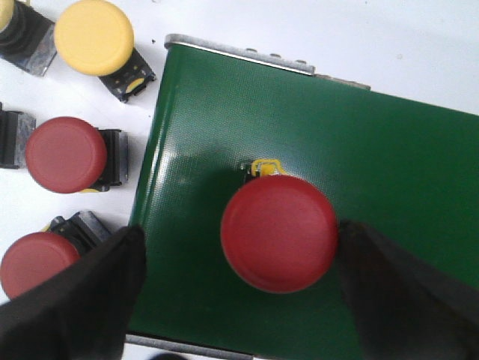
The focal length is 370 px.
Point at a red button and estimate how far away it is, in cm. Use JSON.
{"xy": [278, 233], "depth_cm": 11.6}
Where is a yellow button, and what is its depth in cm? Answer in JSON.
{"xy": [93, 36], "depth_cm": 18.3}
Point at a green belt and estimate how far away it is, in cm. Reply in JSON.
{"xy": [359, 150], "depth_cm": 19.9}
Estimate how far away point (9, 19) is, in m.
0.189
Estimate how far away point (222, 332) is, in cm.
19.1
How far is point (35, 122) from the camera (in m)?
0.253
